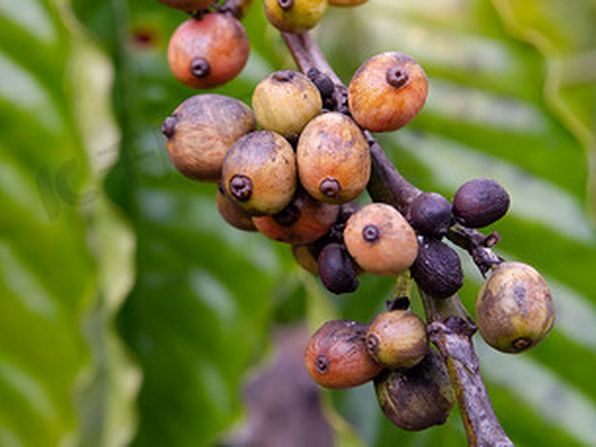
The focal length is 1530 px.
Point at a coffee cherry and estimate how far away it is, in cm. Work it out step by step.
Position in the image: (206, 133)
Endpoints: (174, 166), (237, 100)
Apparent size = √((237 − 174)² + (166 − 100)²) = 91 px
Real size ≈ 1.4 cm
Depth = focal length × real size / apparent size = 1530 × 1.4 / 91 = 23.5 cm
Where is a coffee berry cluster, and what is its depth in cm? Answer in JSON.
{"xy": [329, 174], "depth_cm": 22.4}
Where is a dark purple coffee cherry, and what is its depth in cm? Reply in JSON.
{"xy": [481, 203], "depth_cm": 22.9}
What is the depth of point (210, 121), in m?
0.241
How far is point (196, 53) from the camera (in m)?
0.253
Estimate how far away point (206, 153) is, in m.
0.241
